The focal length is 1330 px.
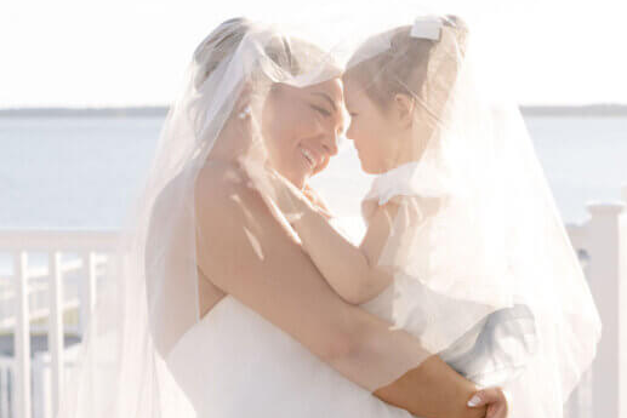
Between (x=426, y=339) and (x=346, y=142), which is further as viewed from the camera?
(x=346, y=142)

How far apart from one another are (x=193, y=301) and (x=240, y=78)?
35cm

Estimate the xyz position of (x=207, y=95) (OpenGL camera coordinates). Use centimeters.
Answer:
(-17, 18, -215)

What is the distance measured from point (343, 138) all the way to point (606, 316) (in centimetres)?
281

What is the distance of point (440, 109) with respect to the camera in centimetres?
205

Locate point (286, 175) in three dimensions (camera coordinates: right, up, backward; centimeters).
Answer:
(-4, 5, -210)

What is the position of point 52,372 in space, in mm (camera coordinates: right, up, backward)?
(-1014, -638, -5220)

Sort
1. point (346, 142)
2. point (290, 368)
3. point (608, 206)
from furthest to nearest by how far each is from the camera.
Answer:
point (608, 206), point (346, 142), point (290, 368)

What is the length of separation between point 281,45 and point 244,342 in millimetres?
465

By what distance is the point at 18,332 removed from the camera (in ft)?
16.8

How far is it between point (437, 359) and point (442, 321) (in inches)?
2.3

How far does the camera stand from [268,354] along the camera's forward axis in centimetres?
199

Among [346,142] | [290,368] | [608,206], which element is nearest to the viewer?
[290,368]

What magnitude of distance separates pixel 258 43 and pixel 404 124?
0.87ft

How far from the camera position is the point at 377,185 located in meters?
2.01

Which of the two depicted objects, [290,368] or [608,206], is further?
[608,206]

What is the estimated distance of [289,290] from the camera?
6.39 feet

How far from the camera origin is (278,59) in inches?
81.9

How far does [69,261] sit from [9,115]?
3435 centimetres

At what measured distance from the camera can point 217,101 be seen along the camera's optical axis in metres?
2.09

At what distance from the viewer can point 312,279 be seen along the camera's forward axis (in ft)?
6.39

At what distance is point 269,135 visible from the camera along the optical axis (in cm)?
210
